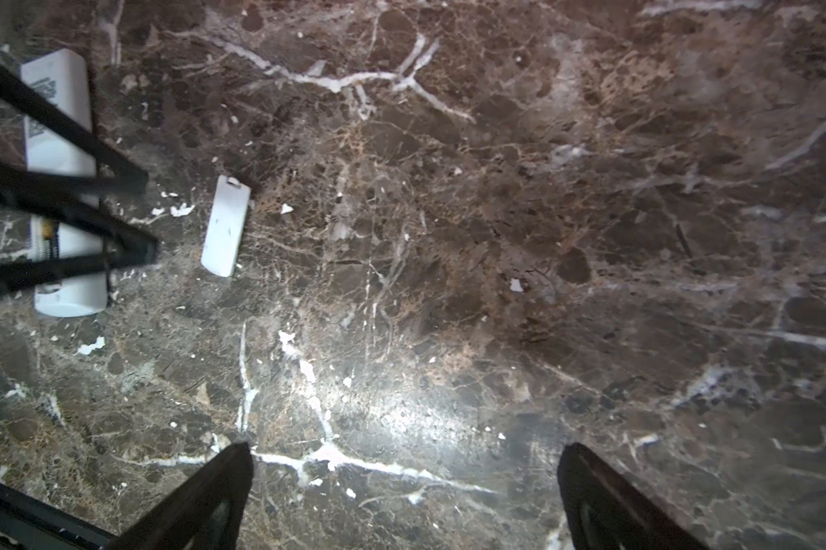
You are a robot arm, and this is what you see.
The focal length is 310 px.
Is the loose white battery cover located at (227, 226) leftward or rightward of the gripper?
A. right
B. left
B
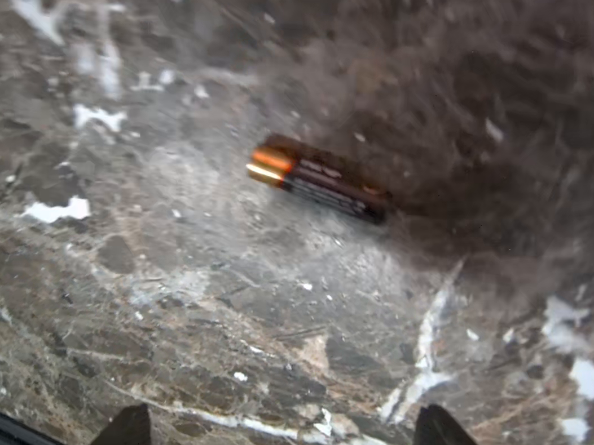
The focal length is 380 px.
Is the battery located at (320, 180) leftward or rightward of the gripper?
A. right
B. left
A
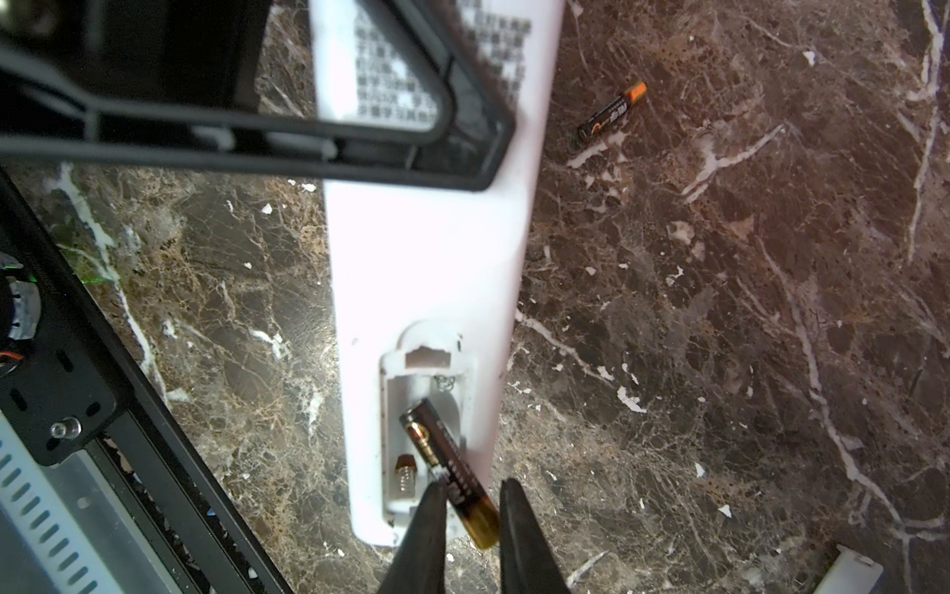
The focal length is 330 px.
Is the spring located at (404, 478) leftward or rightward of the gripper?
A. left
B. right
A
